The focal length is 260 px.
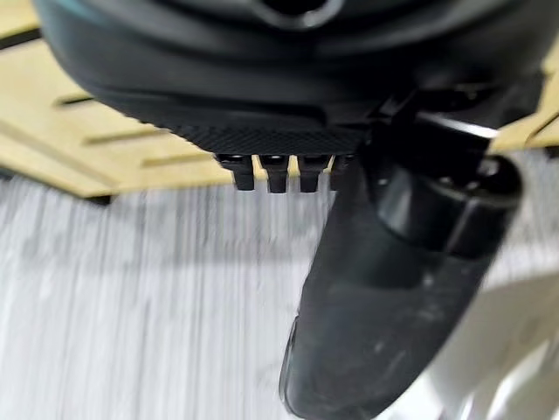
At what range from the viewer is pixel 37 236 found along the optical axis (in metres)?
0.757

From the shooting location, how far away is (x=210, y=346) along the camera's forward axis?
60.6cm

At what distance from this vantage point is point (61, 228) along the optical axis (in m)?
0.751

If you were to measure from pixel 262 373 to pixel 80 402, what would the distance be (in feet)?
1.457

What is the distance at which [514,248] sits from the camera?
56.0 centimetres

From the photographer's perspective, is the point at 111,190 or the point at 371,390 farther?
the point at 111,190

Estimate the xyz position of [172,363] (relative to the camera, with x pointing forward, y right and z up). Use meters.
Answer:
(0.610, -0.278, -0.325)

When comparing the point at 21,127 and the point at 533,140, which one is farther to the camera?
the point at 533,140

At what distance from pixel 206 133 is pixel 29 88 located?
0.407 meters

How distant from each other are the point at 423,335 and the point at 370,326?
0.012 m

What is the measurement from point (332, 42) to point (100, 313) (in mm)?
837

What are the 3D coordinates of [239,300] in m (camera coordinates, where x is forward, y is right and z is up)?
(0.623, -0.127, -0.186)

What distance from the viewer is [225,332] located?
1.999 feet

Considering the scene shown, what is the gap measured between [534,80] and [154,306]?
75.4 cm

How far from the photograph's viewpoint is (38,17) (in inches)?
1.73

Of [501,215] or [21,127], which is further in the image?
[21,127]

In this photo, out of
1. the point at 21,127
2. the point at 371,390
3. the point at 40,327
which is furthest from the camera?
the point at 40,327

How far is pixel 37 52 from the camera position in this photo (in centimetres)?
27.2

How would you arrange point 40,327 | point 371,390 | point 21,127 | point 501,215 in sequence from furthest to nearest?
point 40,327 > point 21,127 > point 371,390 > point 501,215

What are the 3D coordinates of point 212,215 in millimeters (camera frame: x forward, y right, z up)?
(691, -211, 14)

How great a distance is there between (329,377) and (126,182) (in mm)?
671

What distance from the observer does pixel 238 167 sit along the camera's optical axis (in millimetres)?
139

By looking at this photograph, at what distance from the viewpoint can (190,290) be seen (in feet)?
2.129
